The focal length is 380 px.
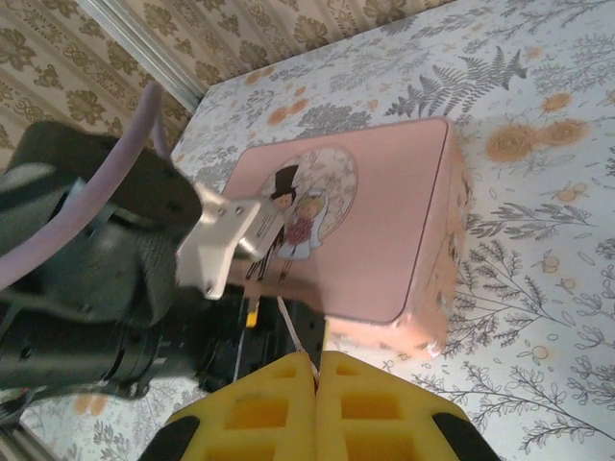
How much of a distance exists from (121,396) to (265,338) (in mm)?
82

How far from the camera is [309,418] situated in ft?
0.206

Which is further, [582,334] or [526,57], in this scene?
[526,57]

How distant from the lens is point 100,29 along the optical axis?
2.391ft

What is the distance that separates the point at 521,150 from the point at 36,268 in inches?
14.55

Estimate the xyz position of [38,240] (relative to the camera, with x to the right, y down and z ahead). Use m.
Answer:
(-0.085, 0.003, 0.116)

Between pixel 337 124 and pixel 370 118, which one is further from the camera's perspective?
pixel 337 124

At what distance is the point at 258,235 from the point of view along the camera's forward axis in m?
0.248

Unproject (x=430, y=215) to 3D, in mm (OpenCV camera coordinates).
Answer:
(82, -10, 255)

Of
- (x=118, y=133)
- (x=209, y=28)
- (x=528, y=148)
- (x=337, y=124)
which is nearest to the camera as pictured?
(x=528, y=148)

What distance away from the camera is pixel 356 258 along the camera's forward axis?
0.883ft

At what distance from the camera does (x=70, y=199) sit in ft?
0.414

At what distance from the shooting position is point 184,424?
0.062 m

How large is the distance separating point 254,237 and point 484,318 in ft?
0.609

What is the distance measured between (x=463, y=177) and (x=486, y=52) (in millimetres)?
210

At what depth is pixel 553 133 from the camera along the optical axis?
333 millimetres

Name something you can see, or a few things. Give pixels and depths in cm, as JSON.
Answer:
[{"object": "padlock", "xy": [252, 314], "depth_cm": 22.1}, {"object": "slim silvery key", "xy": [296, 336], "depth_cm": 23.6}]

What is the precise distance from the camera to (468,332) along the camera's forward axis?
0.287 meters
